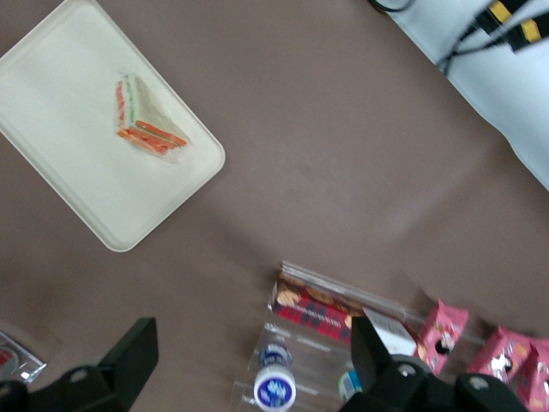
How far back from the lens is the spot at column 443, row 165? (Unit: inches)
about 23.0 inches

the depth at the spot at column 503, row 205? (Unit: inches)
about 23.2 inches

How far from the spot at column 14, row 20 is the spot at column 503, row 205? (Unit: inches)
about 35.7 inches

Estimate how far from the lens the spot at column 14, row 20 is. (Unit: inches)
about 21.8 inches

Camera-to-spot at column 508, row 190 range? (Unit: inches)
about 23.2 inches

